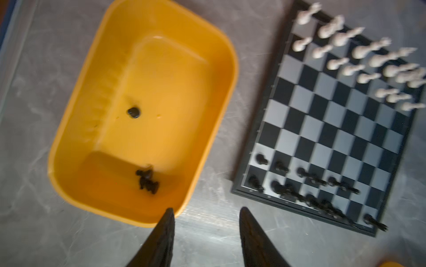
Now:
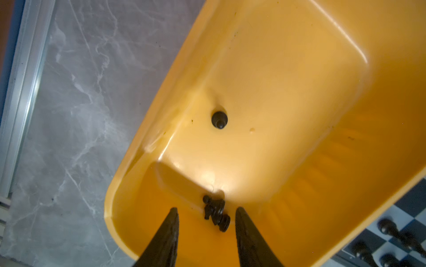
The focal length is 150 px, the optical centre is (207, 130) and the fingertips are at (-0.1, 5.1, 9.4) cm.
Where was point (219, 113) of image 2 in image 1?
[132, 108]
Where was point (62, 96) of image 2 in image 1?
[21, 118]
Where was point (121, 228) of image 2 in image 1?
[62, 183]
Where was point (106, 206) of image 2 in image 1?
[49, 165]
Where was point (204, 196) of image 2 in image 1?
[136, 171]
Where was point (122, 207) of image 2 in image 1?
[63, 171]
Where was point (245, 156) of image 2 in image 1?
[159, 134]
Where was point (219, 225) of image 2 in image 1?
[152, 190]
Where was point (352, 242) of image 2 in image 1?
[246, 177]
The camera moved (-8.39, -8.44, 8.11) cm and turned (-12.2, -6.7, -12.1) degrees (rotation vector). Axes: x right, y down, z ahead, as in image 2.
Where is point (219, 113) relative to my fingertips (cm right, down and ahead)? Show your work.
Match in image 1: (132, 108)
Lens distortion: small
Without the rotation = (132, 108) rotated by (12.2, 6.7, 12.1) degrees = (158, 62)
Shift in x = 158 - 219 = -61 px
Pixels from centre = 158 - 207 = -49 px
Depth = (focal length * move right - pixels from centre * move ahead) / shift = (150 * (-8.39) - (-49) * 8.11) / (-61) = (-1258.5 - (-397.39)) / (-61) = -861.11 / (-61) = 14.1 cm
Right of the camera = (x - centre x) * depth / focal length = (219 - 207) * 14.1 / 150 = 1.1 cm
Down from the camera = (y - centre y) * depth / focal length = (113 - 130) * 14.1 / 150 = -1.6 cm
From the fingertips = (right, down, depth) - fingertips = (1.1, -1.6, 14.1) - (-0.1, 5.1, 9.4) = (1.2, -6.7, 4.7) cm
Between the fingers? no
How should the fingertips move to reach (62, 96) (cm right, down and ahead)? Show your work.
Match in image 1: (21, 118)
Lens distortion: small
Without the rotation = (21, 118) rotated by (12.2, 6.7, 12.1) degrees = (59, 53)
Shift in y = 53 - 96 = -43 px
Pixels from centre = 53 - 130 = -77 px
Depth = (focal length * move down - pixels from centre * move ahead) / shift = (150 * (-8.44) - (-77) * 8.11) / (-43) = (-1266 - (-624.47)) / (-43) = -641.53 / (-43) = 14.9 cm
Right of the camera ≈ -14.5 cm
Down from the camera ≈ -3.2 cm
From the fingertips = (right, down, depth) - fingertips = (-14.5, -3.2, 14.9) - (-0.1, 5.1, 9.4) = (-14.4, -8.3, 5.5) cm
Between the fingers? no
